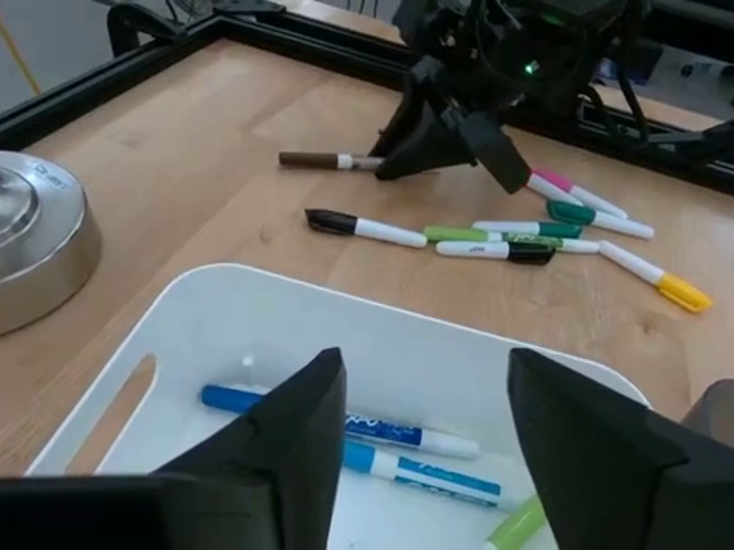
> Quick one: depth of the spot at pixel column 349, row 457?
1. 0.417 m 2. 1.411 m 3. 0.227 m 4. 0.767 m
3
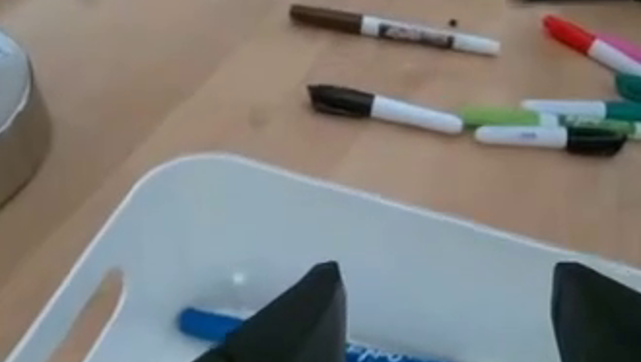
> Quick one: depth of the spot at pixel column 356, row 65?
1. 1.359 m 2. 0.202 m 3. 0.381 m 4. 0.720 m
3
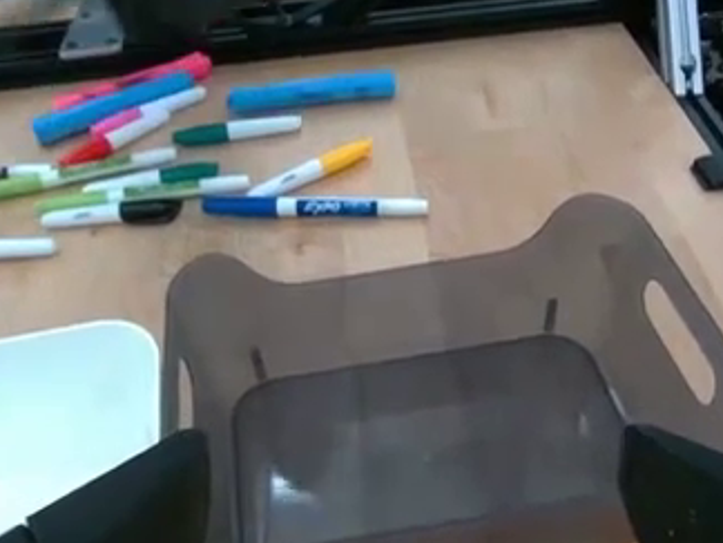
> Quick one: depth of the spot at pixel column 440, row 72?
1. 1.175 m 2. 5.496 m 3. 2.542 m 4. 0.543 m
4
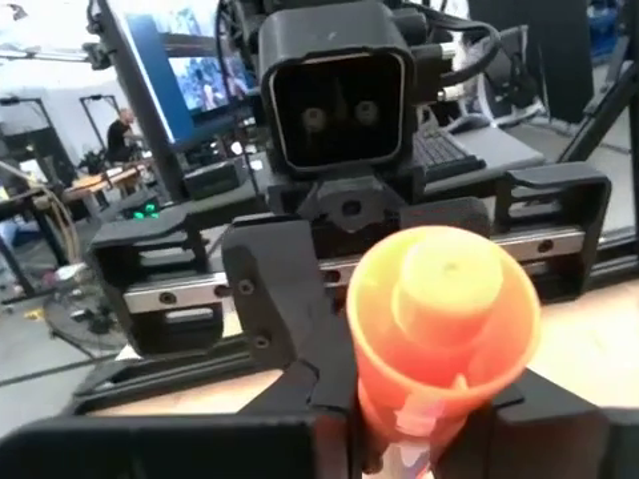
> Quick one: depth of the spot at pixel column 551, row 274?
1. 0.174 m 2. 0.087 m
1
